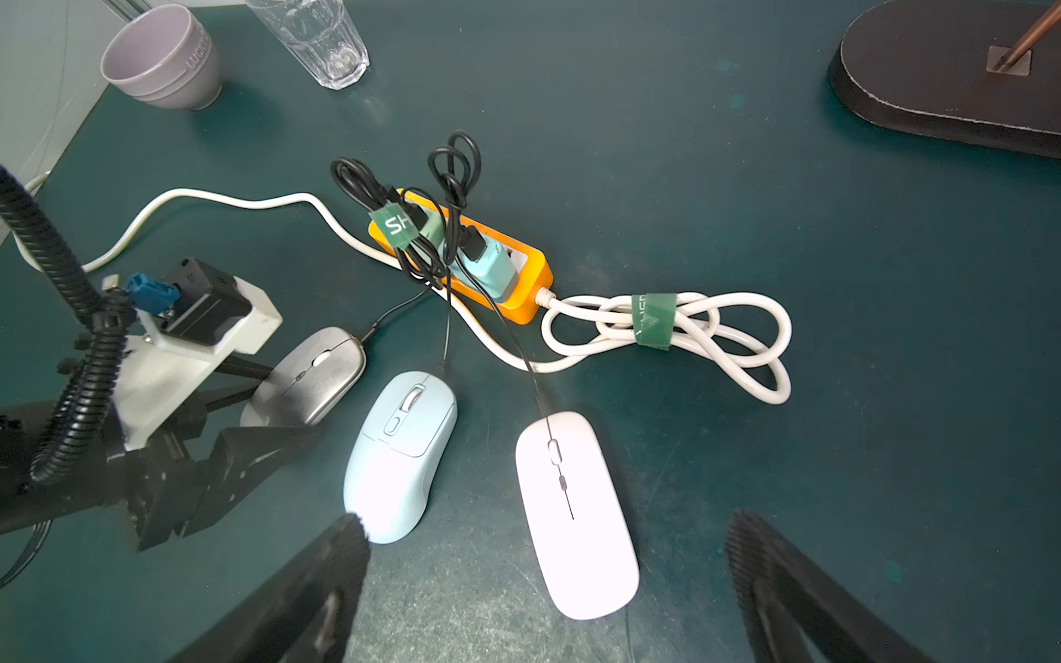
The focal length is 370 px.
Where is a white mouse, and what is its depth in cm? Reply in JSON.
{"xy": [580, 535], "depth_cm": 22.9}
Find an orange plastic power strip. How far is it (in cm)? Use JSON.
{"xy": [517, 307], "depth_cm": 27.7}
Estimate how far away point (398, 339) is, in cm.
32.3
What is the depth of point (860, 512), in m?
0.23
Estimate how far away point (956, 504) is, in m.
0.22
